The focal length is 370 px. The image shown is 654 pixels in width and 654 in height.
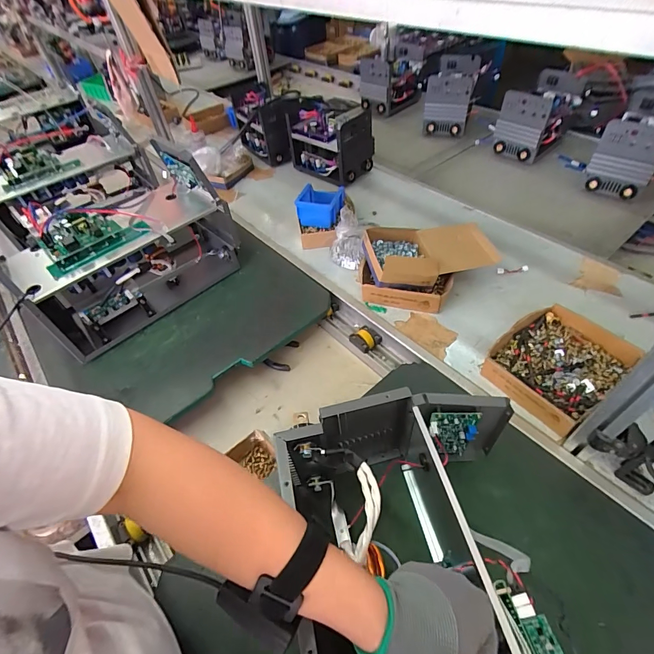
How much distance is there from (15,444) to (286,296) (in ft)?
2.331

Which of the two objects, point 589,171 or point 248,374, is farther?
point 589,171

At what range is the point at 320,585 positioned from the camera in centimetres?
26.8

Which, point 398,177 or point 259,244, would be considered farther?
point 398,177

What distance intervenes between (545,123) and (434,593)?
4.430ft

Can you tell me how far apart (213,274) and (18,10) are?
190.5 centimetres

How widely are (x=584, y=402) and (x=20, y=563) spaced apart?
74.8 centimetres

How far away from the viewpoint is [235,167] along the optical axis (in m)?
1.264

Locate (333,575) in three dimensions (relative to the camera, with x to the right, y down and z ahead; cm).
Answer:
(0.5, 18.1, 27.3)

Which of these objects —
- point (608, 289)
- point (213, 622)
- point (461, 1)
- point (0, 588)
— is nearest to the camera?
point (0, 588)

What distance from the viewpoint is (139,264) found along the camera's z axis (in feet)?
2.659

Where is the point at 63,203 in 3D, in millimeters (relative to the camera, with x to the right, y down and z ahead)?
(-775, -362, 1098)

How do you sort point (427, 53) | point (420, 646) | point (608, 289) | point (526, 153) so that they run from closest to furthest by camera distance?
point (420, 646) < point (608, 289) < point (526, 153) < point (427, 53)

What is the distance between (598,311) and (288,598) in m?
0.867

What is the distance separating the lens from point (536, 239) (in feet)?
3.302

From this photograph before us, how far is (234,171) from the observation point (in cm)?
126.0

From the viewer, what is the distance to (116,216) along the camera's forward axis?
0.799 meters

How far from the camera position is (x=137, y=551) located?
2.022 feet

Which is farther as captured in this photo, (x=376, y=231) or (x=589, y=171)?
(x=589, y=171)

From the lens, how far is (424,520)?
0.574 meters

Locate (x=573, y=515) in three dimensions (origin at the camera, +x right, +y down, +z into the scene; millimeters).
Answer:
(373, 286, 566)

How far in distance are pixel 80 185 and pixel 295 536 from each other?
1217 mm

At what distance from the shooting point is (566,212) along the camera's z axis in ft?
3.370
